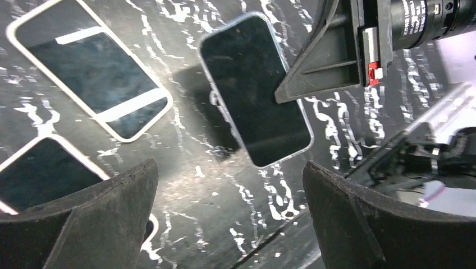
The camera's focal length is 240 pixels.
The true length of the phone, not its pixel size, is 14.5 centimetres.
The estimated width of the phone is 6.3 centimetres.
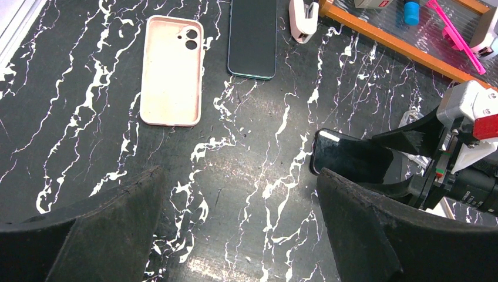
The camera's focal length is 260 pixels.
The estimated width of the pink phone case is 7.9 centimetres.
